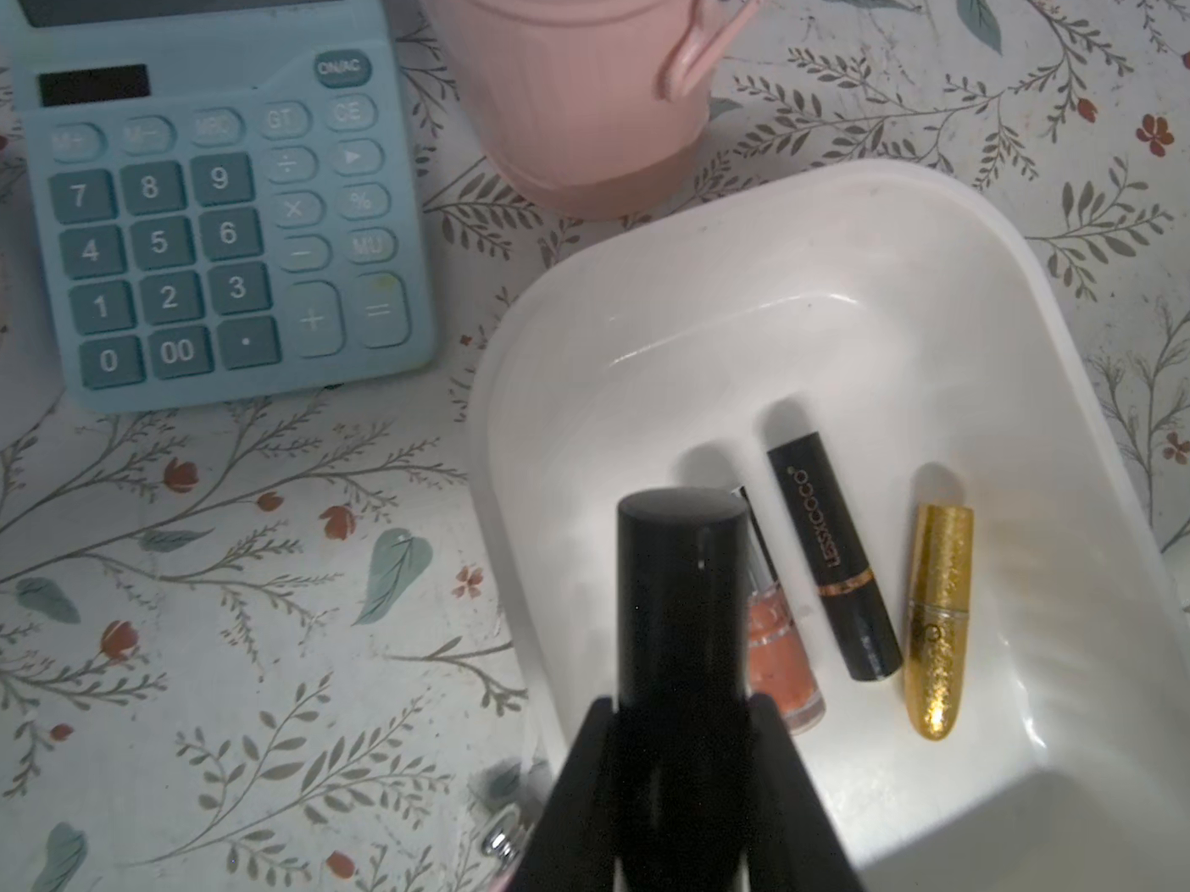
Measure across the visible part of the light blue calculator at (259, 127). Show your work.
Actual span ≈ 11.6 cm
Edge pixels: (29, 169), (399, 102)
Span in the image = √((399 - 29)² + (169 - 102)²) = 376 px
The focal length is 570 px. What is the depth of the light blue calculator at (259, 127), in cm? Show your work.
Depth = focal length · actual span / span in the image = 570 · 11.6 / 376 = 17.6 cm
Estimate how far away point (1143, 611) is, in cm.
14.9
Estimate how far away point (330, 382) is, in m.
0.193
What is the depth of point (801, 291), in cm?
21.4
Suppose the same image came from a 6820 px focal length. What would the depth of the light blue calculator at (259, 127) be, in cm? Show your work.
Depth = focal length · actual span / span in the image = 6820 · 11.6 / 376 = 210.4 cm
